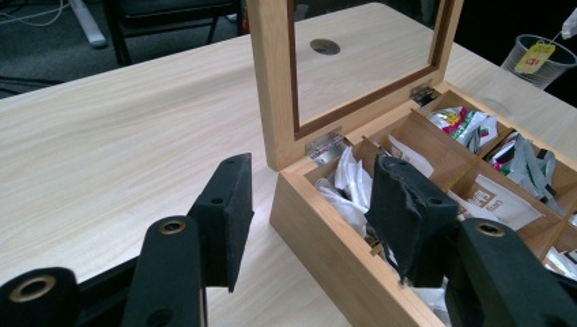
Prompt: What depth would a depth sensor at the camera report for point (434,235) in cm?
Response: approximately 7.4 centimeters

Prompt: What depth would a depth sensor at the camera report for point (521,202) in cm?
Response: approximately 22.3 centimeters

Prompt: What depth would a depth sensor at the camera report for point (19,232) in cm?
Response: approximately 22.8 centimeters

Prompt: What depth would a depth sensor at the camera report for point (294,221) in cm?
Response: approximately 22.2 centimeters

